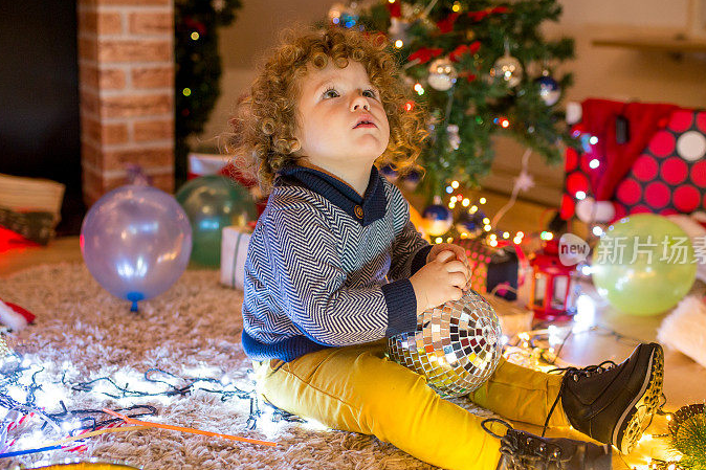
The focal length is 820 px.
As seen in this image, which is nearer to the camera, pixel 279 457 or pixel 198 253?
pixel 279 457

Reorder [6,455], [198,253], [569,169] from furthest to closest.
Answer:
[569,169]
[198,253]
[6,455]

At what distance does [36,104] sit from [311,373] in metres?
2.07

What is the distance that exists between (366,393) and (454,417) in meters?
0.15

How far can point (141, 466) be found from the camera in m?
1.29

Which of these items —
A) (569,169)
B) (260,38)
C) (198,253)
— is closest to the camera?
(198,253)

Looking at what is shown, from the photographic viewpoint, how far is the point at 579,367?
158 cm

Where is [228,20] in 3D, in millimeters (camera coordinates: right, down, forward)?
(-484, -838, 3223)

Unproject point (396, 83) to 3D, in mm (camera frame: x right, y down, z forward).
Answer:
(86, -300, 1621)

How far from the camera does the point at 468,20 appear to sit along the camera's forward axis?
2.47 meters

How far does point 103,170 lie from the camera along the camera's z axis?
2839 millimetres

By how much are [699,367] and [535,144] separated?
0.95 m

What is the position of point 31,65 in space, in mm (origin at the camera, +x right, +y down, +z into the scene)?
(-1159, -612, 2996)

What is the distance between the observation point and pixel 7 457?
4.20ft

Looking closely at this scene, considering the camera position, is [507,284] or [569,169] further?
[569,169]

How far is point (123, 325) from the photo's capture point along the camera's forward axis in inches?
75.3

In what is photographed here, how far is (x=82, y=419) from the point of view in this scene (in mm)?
1435

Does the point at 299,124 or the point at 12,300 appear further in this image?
the point at 12,300

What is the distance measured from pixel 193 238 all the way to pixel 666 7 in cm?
215

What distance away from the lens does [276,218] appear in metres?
1.40

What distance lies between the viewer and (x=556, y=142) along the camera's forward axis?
2531 mm

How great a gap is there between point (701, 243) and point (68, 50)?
226cm

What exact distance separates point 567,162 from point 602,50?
3.05ft
